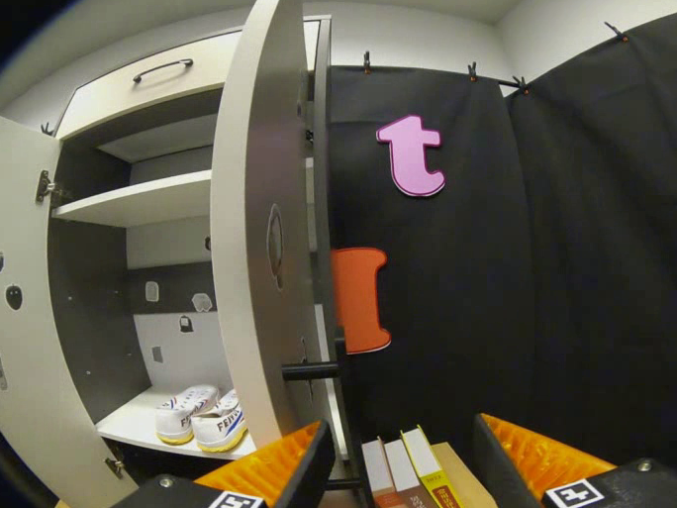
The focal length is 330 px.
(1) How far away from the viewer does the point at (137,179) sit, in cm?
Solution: ~68.9 cm
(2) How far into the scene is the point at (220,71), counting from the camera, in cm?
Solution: ~43.5 cm
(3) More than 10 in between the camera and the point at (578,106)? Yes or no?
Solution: Yes
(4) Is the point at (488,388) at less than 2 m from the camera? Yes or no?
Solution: Yes
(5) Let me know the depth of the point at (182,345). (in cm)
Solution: ~67.2 cm
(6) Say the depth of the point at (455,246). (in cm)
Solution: ~87.9 cm
